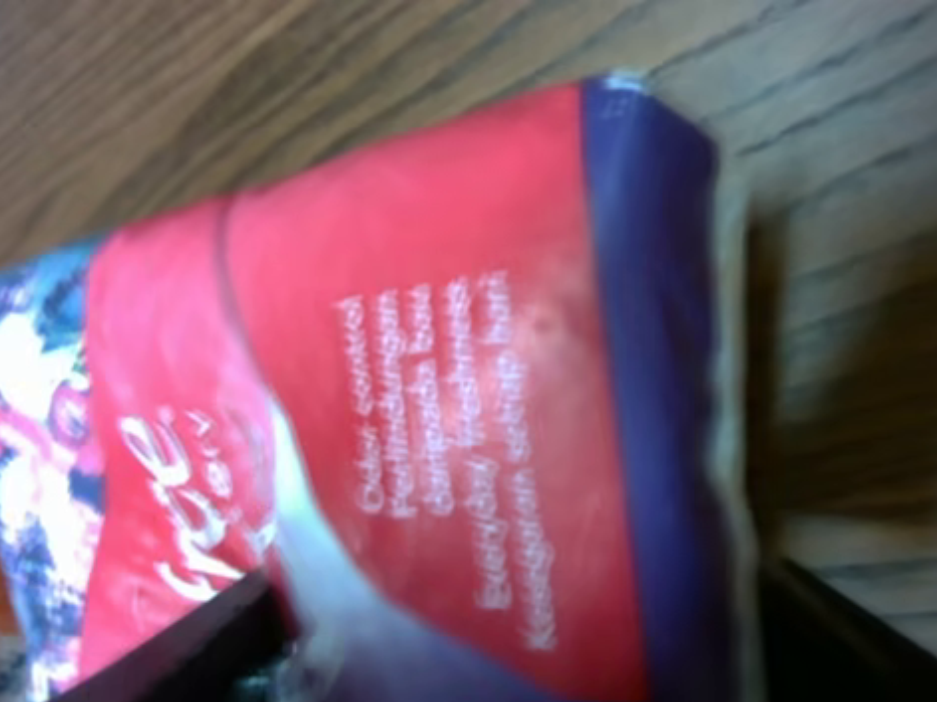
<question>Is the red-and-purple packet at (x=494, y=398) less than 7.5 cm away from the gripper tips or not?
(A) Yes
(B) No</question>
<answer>(A) Yes</answer>
